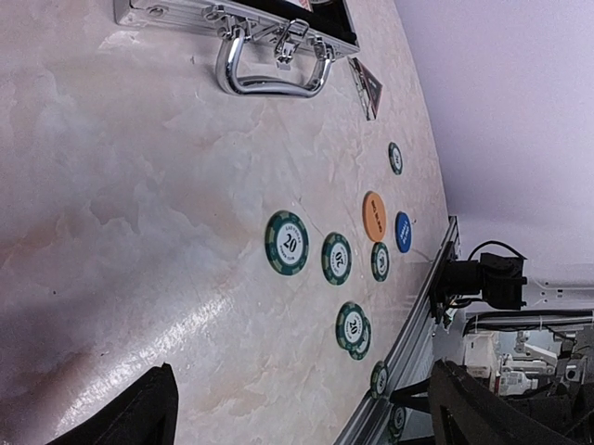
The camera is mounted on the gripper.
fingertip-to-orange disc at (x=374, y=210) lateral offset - Right 7 centimetres
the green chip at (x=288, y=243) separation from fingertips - 12 centimetres
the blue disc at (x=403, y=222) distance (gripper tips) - 32 centimetres
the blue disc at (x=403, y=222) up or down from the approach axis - Down
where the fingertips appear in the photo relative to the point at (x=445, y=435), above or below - Above
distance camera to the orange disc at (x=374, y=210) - 31 centimetres
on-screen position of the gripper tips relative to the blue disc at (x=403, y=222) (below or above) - Below
